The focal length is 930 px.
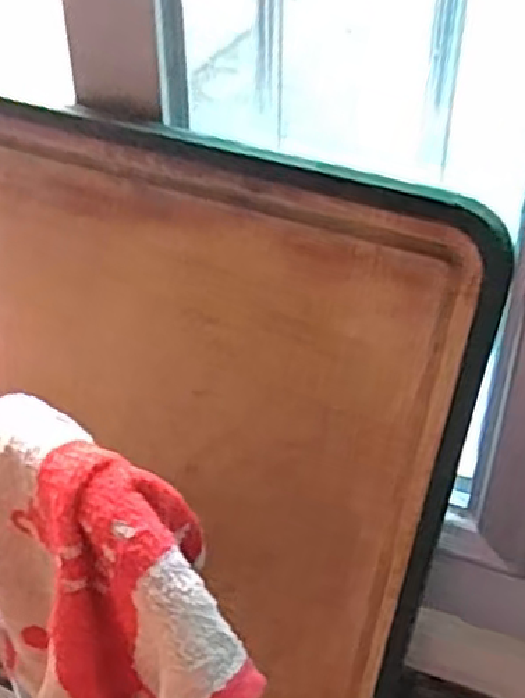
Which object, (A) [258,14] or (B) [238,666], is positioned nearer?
(B) [238,666]

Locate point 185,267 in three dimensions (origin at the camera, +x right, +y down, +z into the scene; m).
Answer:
(-0.036, -0.038, 0.446)

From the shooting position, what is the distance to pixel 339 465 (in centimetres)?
44.9

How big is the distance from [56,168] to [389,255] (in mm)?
167

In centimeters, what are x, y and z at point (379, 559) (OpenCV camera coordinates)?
(5.8, 10.5, 45.3)

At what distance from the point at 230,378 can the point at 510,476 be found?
0.143 meters

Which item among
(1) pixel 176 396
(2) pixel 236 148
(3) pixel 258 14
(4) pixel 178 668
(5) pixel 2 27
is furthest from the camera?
(5) pixel 2 27

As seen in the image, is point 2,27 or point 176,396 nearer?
point 176,396

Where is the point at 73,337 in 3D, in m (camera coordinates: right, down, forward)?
(-0.099, -0.006, 0.486)

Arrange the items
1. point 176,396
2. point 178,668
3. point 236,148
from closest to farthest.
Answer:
point 178,668, point 236,148, point 176,396

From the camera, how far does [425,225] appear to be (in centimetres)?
38.8

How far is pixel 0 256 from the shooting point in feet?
1.584

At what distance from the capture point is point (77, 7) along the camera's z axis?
1.428ft

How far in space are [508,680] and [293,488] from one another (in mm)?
183

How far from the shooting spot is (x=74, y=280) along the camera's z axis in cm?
47.2

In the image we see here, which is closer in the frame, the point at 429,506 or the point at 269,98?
the point at 429,506

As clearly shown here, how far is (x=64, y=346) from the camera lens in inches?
19.32

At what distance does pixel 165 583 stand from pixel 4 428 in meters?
0.104

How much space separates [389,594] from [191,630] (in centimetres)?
18.0

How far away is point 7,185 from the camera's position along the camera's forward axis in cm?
46.5

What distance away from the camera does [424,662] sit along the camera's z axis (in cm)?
53.6

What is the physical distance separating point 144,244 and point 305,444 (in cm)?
12.4

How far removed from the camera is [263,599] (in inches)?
20.56
